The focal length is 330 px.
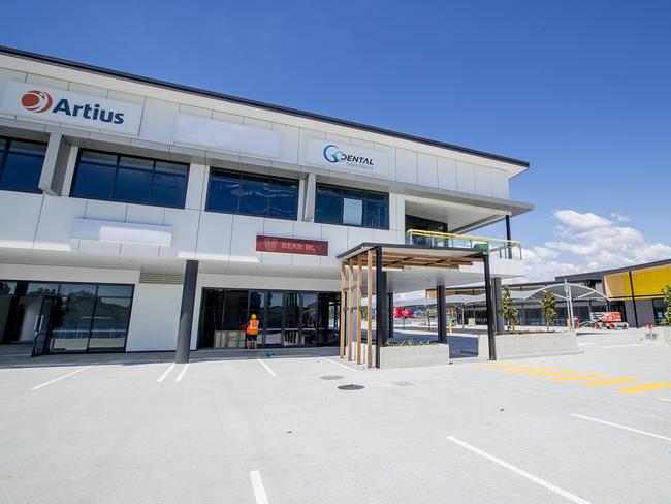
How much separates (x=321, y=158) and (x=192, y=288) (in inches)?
341

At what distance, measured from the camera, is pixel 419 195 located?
18.6 meters

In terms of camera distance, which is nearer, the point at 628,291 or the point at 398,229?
the point at 398,229

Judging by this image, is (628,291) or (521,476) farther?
(628,291)

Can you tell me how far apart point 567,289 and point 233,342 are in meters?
29.3

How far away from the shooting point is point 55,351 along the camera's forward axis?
15719 mm

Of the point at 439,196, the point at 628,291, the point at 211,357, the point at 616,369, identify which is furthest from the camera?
the point at 628,291

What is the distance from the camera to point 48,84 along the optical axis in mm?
13539

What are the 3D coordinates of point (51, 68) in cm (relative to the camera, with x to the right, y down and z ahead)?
(-1122, -723, 1320)

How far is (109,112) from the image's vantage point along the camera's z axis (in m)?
14.0

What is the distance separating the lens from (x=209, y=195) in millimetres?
14867

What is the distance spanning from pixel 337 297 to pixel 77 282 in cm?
1329

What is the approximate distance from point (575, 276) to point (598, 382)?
1835 inches

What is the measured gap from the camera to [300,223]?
15.5 m

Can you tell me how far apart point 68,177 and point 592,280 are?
187 ft

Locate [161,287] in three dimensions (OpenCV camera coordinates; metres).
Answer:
(-9.15, 1.87, 17.59)

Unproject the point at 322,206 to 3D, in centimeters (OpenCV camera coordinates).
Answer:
(-64, -229, 1670)

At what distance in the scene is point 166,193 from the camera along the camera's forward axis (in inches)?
571

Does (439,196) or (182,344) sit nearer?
(182,344)

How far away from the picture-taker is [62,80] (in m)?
13.7

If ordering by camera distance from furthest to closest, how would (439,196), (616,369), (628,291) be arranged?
(628,291) > (439,196) > (616,369)

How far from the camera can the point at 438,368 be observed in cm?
1312

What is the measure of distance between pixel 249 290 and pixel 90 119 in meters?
10.4
